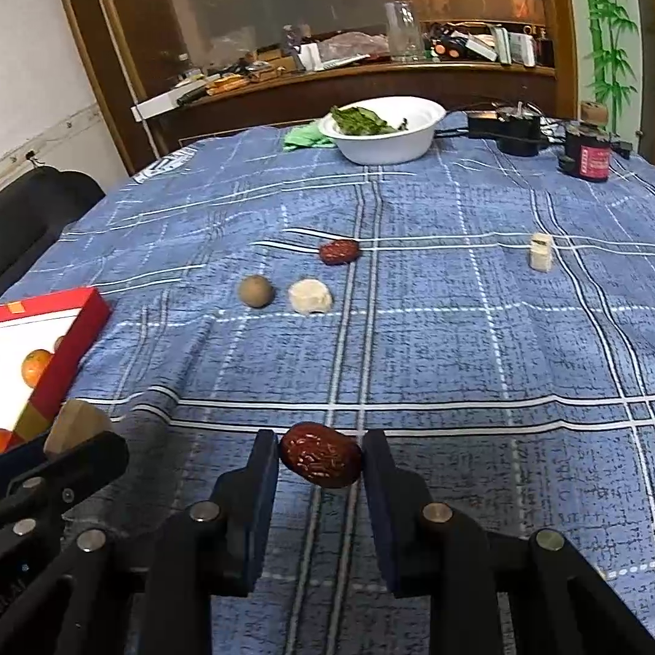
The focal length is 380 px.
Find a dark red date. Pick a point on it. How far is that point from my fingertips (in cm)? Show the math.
Where the fingertips would meet: pixel (320, 451), depth ≈ 12.9 cm
Dark red date: pixel (320, 455), depth ≈ 10.8 cm
Ahead = object depth - fingertip depth = 10.8 - 12.9 = -2.1 cm
Right of the fingertips ≈ 0.0 cm
Down from the fingertips ≈ -0.5 cm
Total distance = √(ahead² + right² + down²) = √((-2.1)² + 0.0² + (-0.5)²) = 2.2 cm
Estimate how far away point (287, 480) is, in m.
0.154
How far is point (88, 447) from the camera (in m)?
0.114
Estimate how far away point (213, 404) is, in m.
0.192
